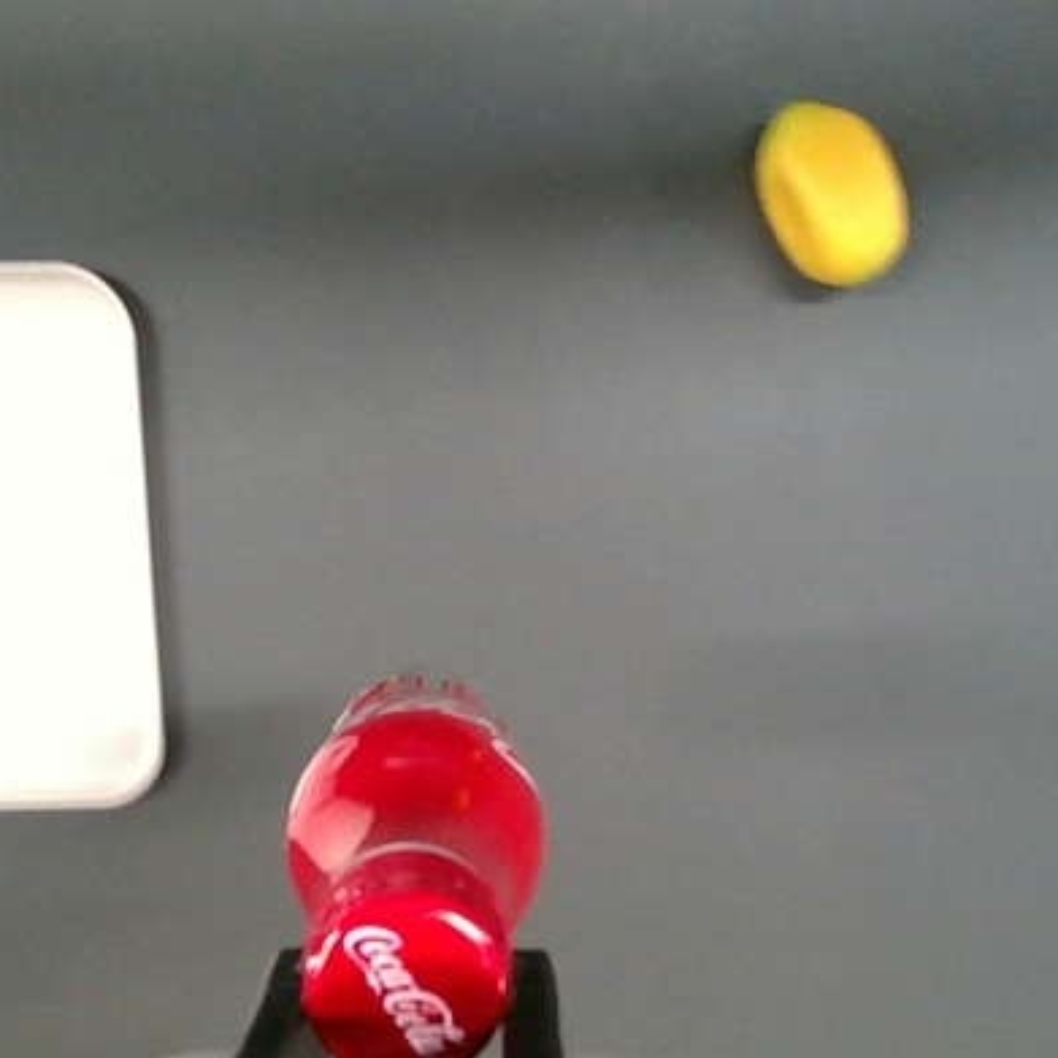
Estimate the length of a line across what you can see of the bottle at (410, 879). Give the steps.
Real size ≈ 4.0 cm
Edge pixels: (293, 879), (537, 879)
Apparent size = 537 - 293 = 244 px
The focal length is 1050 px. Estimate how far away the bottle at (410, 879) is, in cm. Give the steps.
Distance = focal length * real size / apparent size = 1050 * 4.0 / 244 = 17.2 cm
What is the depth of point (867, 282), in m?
0.51
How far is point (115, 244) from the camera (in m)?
0.49
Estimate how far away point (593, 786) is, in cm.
55.4
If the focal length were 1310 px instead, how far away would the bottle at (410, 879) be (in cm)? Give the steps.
Distance = focal length * real size / apparent size = 1310 * 4.0 / 244 = 21.5 cm
